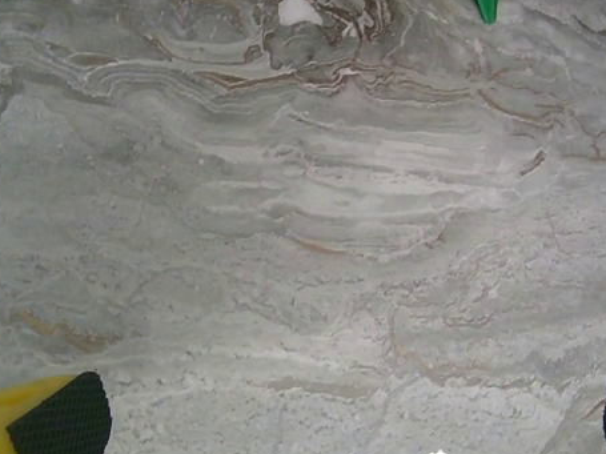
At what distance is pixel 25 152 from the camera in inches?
7.71

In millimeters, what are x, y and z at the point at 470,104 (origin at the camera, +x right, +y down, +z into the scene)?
(89, -65, 269)

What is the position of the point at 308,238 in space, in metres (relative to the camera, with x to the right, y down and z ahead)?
(0.003, 0.005, 0.225)

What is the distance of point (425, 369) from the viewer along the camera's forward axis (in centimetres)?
23.1

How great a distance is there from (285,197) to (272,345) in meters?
0.061

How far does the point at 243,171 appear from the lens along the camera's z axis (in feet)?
0.726

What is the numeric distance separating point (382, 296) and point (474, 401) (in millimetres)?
66

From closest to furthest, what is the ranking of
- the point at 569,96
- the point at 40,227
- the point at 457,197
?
the point at 40,227 → the point at 457,197 → the point at 569,96

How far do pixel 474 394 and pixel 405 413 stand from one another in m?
0.037

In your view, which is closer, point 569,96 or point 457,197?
point 457,197

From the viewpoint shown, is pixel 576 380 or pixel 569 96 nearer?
pixel 576 380

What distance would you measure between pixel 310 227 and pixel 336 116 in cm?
5.4

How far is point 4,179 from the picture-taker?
192mm

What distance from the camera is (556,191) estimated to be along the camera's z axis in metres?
0.277

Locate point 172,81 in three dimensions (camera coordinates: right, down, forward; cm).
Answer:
(-5.3, -6.0, 21.8)

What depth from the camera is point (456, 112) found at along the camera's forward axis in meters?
0.265

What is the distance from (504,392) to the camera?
0.242m

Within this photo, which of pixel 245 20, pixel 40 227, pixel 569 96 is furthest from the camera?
pixel 569 96

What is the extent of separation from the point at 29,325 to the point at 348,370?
119 millimetres

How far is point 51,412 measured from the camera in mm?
81

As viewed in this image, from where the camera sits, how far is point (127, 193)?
0.204 metres

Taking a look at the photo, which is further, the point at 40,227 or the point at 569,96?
the point at 569,96

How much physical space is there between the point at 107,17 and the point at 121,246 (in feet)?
0.308
